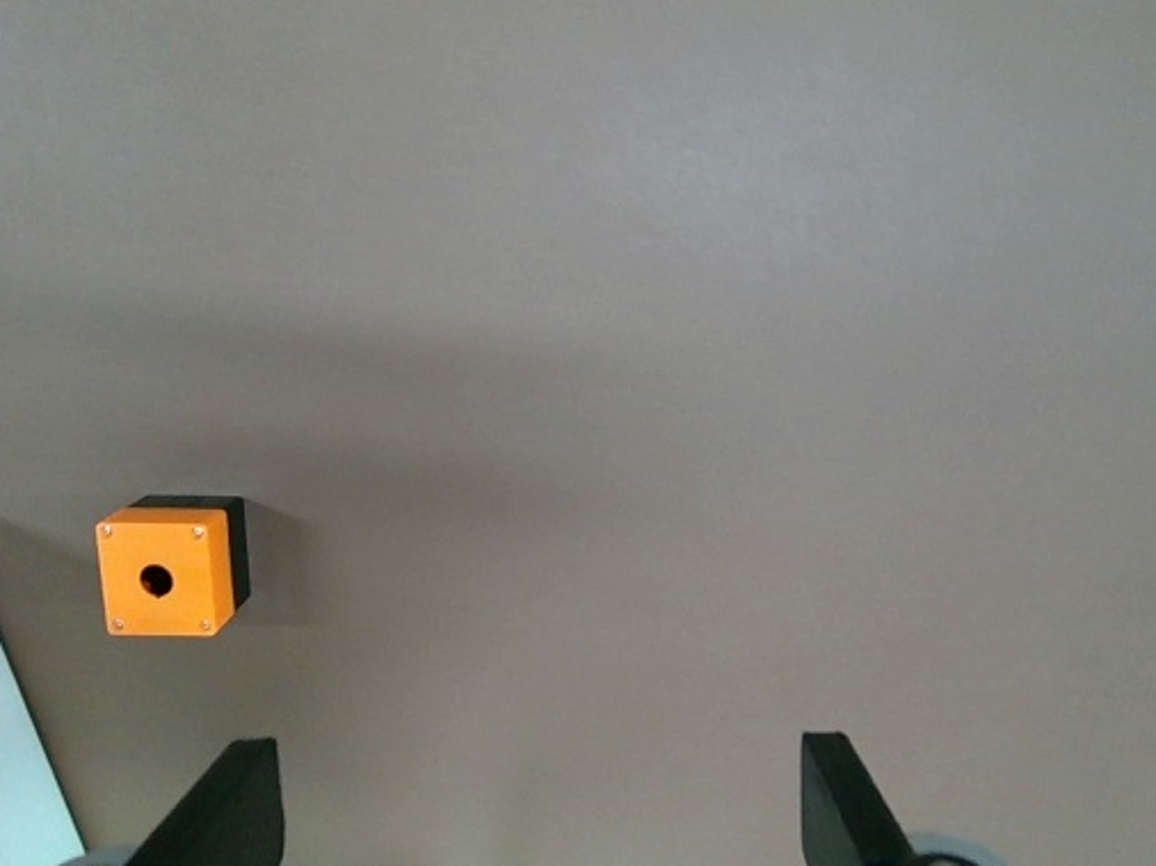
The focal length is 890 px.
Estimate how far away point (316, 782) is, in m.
0.67
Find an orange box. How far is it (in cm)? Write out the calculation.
Pixel: (170, 551)
Edge pixels: (172, 496), (172, 634)
Size in pixels = 634 − 496 = 138 px
Real size ≈ 9.3 cm
Depth = focal length × real size / size in pixels = 890 × 9.3 / 138 = 60.0 cm
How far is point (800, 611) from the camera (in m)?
0.64
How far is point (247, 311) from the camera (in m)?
0.59
